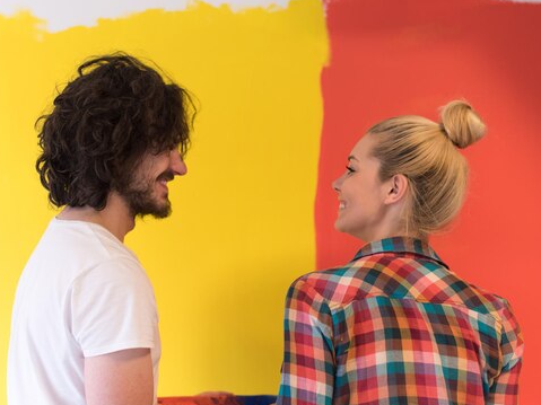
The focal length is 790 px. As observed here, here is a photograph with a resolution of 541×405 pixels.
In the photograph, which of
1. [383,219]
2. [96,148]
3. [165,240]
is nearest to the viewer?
[96,148]

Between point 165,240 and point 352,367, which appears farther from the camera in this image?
point 165,240

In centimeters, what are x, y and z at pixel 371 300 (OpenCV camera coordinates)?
(15, 15, 122)

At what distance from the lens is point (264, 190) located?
5.87 ft

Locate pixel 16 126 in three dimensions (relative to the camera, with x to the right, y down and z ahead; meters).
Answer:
(-0.57, -0.17, 1.75)

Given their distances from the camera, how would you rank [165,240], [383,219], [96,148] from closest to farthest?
[96,148] → [383,219] → [165,240]

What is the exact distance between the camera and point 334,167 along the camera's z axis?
1.81 meters

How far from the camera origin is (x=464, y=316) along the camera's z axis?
4.11 ft

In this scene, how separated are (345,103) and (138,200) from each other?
76 centimetres

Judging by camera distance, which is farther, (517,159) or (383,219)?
(517,159)

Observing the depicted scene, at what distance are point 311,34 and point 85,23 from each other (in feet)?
1.68

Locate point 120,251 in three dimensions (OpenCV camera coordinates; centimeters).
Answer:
(-21, 7, 110)

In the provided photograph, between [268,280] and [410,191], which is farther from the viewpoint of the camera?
[268,280]

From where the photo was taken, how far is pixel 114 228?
1.18 meters

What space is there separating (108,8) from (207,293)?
68 cm

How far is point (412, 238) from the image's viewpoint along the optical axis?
1.32m

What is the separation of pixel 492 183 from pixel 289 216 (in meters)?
0.47

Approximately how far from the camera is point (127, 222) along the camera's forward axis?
1.20m

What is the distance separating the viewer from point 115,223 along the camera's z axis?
1180mm

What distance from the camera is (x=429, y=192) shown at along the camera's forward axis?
1343 millimetres

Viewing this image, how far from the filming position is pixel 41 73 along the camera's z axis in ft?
5.78

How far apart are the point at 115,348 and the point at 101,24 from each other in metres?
0.97

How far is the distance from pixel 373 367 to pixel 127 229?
430 millimetres
